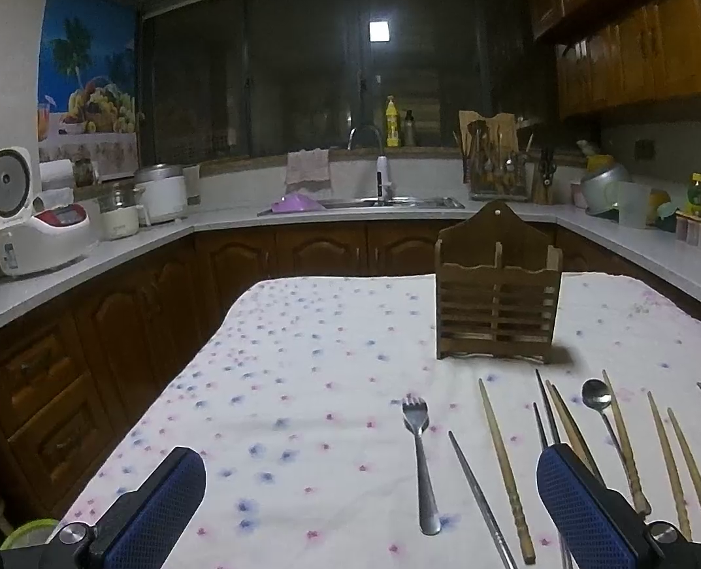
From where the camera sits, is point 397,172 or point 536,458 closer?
point 536,458

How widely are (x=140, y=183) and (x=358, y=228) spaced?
1080 millimetres

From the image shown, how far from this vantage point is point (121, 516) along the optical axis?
0.214 ft

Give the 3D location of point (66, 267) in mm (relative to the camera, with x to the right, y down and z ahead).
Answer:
(-881, -81, 1027)

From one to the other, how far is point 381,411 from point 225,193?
1960 mm

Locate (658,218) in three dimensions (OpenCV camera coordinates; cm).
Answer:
(113.4, -28.6, 117.0)

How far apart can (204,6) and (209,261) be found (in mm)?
1721

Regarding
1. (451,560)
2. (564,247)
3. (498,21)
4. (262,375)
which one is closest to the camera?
(451,560)

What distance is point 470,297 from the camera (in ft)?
1.467

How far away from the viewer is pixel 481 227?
1.582 ft

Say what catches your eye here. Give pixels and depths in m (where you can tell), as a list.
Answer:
- white flowered cloth [283,400]: 0.401 m
- fork [421,466]: 0.296 m
- sink [387,203]
- wooden two-slot utensil holder [495,290]: 0.437 m

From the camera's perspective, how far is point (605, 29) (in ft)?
3.769

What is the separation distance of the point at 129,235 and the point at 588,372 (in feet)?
5.306

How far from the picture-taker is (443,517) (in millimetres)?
242

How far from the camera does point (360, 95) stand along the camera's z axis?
2.018m

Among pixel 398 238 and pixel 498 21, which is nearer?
pixel 398 238

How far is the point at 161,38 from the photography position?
6.620 feet

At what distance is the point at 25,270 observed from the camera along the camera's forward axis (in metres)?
0.938
